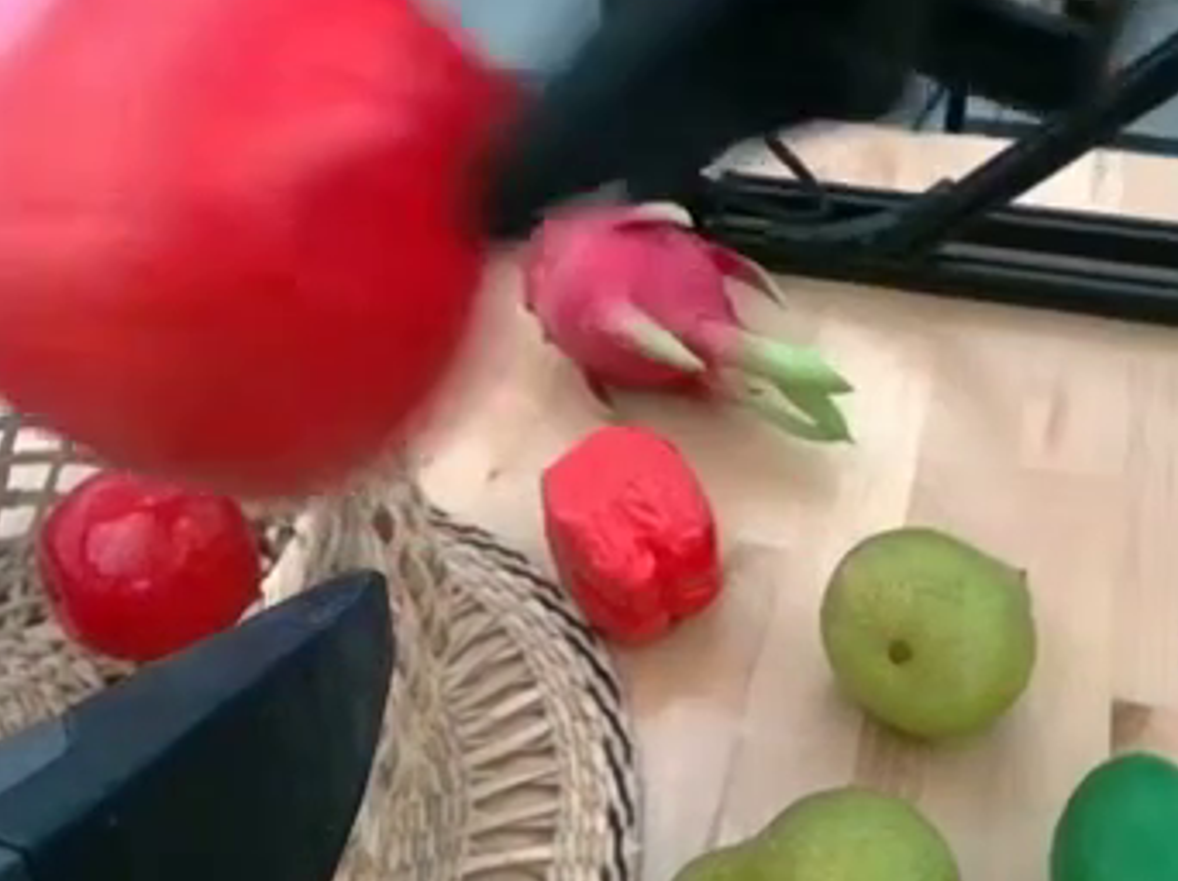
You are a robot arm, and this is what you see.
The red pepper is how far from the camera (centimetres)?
44.4cm
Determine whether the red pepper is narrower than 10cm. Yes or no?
yes
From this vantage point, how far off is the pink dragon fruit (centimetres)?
53.3cm
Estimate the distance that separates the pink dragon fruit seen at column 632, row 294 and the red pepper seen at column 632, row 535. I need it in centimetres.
14.0cm
